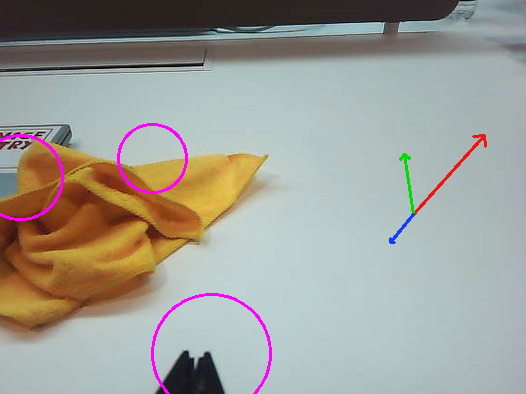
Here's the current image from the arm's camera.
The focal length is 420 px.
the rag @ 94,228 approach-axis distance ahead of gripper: 17.2 cm
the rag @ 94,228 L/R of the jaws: left
